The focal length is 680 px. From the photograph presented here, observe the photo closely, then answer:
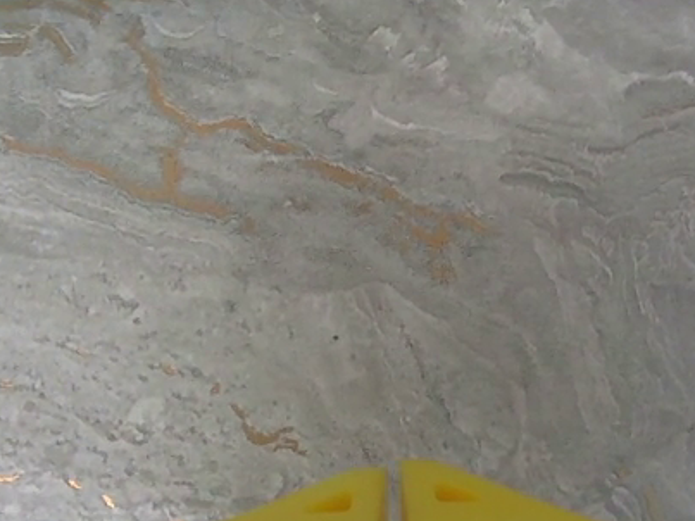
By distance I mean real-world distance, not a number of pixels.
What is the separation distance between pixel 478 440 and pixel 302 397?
0.035 meters

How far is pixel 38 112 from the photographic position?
125 mm

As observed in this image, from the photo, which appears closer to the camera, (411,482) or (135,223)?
(411,482)

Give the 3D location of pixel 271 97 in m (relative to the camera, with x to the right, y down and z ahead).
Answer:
(-0.014, -0.031, 0.127)

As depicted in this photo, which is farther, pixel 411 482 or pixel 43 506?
pixel 43 506

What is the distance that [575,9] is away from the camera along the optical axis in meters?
0.131

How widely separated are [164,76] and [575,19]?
0.081 m

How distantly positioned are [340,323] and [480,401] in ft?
0.102

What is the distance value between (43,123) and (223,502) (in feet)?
0.253

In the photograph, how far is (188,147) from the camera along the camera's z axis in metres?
0.127

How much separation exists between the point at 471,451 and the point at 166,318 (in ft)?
0.207

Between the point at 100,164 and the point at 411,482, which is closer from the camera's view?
the point at 411,482

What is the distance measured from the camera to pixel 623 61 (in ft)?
0.430

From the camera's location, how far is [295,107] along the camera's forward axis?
128 millimetres

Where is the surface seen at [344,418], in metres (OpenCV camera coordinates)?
(-0.001, 0.030, 0.129)

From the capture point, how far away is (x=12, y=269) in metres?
0.125

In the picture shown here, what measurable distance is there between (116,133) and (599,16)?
3.81 inches

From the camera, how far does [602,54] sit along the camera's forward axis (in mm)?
131

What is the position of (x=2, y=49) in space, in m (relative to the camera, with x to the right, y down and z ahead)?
(-0.063, -0.039, 0.124)

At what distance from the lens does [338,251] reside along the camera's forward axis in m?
0.128

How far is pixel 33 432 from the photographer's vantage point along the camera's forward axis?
125mm
